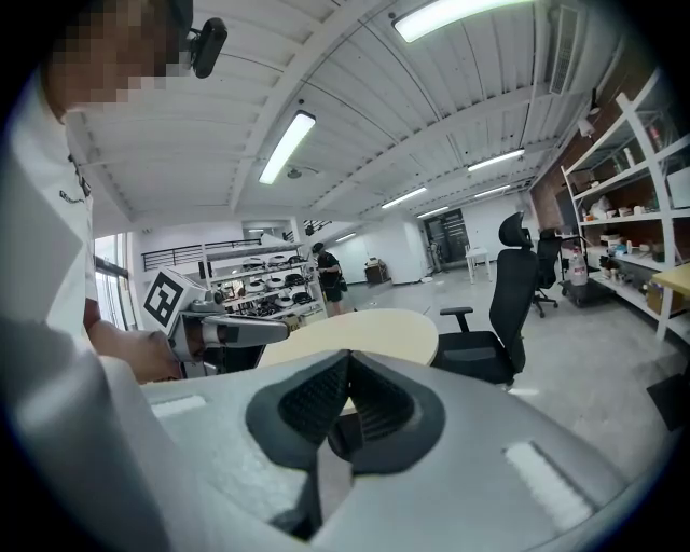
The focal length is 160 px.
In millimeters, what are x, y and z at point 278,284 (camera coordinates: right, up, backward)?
(-1268, -191, -2718)

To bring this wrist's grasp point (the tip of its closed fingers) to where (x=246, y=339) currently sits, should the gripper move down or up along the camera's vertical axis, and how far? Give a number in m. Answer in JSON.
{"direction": "down", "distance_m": 0.025}

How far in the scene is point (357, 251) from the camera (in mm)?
5528

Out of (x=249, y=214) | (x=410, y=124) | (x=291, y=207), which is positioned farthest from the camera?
(x=291, y=207)

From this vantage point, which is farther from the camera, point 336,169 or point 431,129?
point 336,169

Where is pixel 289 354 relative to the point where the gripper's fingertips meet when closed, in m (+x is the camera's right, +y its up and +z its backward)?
(-0.307, -0.360, -0.649)

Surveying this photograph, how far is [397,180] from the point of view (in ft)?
10.797

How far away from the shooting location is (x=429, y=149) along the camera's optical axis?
226.3 cm

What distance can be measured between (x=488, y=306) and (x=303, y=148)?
11.838ft

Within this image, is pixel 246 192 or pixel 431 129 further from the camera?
pixel 246 192

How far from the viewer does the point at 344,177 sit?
274.7cm

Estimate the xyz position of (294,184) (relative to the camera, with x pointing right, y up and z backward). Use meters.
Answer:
(-1.016, 1.595, -2.660)

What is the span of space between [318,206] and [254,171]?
1763 millimetres

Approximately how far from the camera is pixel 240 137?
51.25 inches

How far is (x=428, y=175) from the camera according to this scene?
3217mm

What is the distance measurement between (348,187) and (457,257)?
14.286ft

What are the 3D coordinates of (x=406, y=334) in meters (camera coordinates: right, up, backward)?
(0.255, -0.282, -0.702)

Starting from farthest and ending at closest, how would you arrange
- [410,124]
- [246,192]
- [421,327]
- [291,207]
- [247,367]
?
[291,207] > [246,192] > [410,124] > [421,327] > [247,367]

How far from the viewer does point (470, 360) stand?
530mm

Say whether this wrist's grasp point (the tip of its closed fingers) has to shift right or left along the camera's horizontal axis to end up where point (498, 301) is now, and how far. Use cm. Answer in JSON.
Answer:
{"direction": "right", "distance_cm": 86.6}

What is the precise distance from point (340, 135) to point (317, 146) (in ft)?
1.104

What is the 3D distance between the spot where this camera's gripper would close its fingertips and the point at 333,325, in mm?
1043

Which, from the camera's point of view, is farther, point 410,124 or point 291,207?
point 291,207

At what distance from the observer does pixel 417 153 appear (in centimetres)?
237.8

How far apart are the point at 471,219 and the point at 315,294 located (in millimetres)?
5433

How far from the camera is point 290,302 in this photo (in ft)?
9.543

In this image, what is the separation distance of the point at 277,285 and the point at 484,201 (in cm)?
646.1
